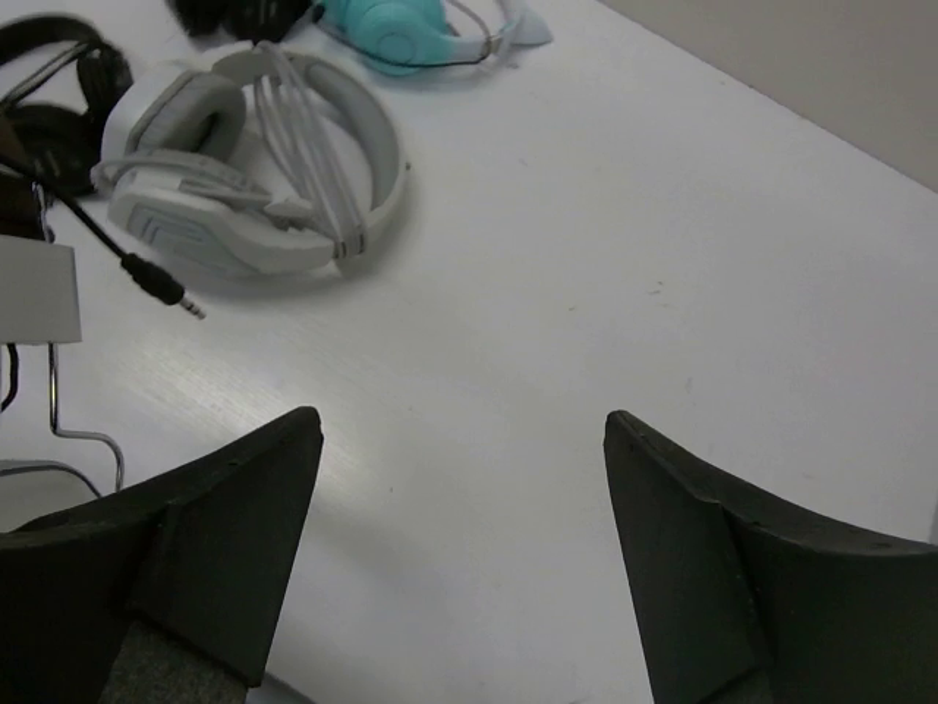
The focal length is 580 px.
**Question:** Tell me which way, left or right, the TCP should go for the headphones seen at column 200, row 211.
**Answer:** Left.

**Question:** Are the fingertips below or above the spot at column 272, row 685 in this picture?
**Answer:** Above.

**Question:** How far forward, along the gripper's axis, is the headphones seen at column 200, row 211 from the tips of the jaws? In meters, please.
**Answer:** 0.220 meters.

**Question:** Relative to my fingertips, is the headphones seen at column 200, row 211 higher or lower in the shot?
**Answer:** Higher.

